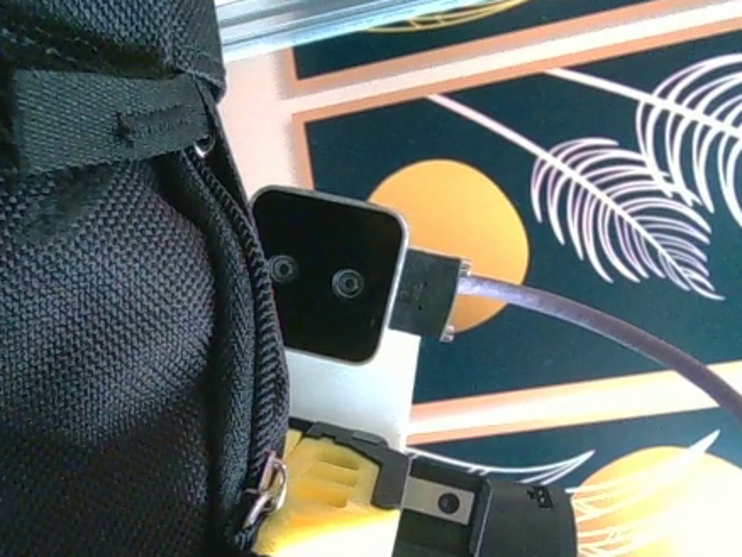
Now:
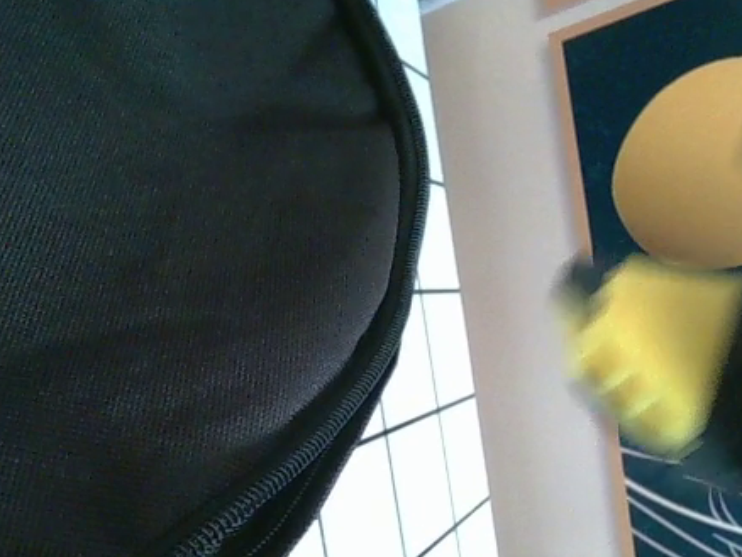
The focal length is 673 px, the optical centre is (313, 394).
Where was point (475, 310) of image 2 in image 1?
hidden
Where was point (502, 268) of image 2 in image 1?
hidden
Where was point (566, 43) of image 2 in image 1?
[308, 124]
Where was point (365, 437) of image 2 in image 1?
hidden
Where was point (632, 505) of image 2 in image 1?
hidden
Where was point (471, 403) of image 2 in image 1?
hidden
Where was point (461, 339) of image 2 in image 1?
hidden
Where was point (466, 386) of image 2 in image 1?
hidden
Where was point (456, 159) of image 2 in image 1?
hidden
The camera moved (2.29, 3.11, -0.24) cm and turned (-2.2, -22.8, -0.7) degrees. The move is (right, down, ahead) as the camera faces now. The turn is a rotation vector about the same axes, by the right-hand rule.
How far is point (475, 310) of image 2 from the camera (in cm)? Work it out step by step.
Match in image 1: hidden, so can't triangulate
Depth by eye ≈ 70.8 cm
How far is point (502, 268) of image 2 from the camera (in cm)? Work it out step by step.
Match in image 1: hidden, so can't triangulate
Depth by eye ≈ 68.9 cm
